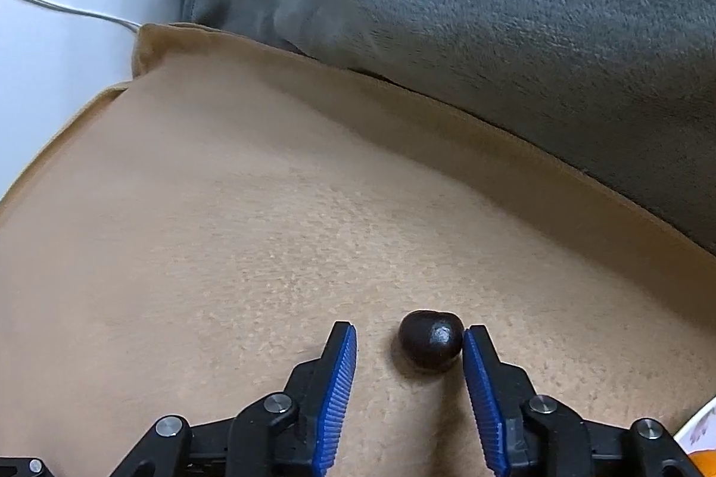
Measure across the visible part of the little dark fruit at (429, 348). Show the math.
Real size: about 2.1 cm
Endpoints: (427, 370), (433, 311)
Size in the image = sqrt((433 - 427)^2 + (370 - 311)^2) = 59 px
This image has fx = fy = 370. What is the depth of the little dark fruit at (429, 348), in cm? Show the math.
Depth = focal length * real size / size in the image = 370 * 2.1 / 59 = 13.2 cm
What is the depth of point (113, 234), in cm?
16.2
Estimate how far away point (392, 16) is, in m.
0.136
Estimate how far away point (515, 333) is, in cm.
13.4
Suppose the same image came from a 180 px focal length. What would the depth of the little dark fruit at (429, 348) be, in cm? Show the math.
Depth = focal length * real size / size in the image = 180 * 2.1 / 59 = 6.4 cm
